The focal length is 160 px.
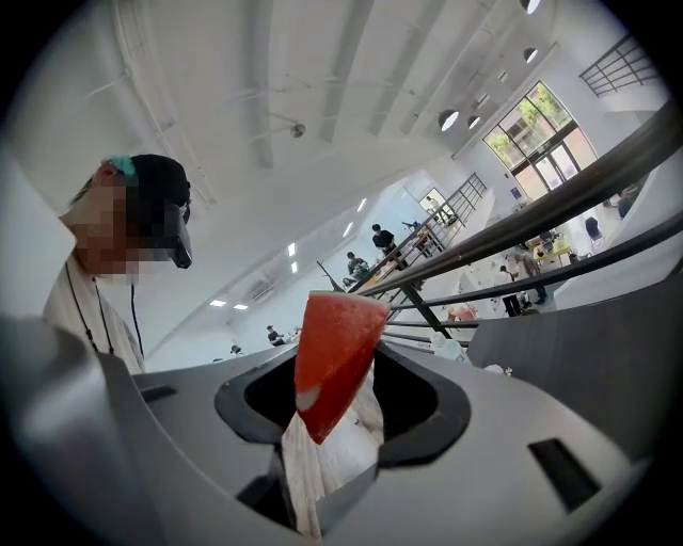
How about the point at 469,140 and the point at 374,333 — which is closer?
the point at 374,333

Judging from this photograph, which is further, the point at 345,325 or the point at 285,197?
the point at 285,197

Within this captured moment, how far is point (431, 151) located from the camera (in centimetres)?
421.5

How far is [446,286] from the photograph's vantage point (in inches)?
104.96

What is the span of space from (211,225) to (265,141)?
1.52 m

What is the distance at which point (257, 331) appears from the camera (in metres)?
6.41

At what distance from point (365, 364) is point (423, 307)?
0.91 m

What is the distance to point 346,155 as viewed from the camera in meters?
3.10

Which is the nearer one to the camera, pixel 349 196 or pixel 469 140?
pixel 349 196

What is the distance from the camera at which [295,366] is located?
0.09 m

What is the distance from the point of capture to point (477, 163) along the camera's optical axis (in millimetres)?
4269

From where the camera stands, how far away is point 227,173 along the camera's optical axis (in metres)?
1.90

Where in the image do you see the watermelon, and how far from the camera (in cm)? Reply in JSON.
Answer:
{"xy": [333, 351], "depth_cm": 9.2}

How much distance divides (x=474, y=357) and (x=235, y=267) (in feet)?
8.66

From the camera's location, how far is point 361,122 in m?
2.80

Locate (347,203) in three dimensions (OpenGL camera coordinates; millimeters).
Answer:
(119, 1266, -2941)

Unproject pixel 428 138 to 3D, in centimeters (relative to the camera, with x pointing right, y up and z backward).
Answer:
(302.6, 457.0, -428.3)

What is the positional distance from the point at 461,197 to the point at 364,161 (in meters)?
3.14
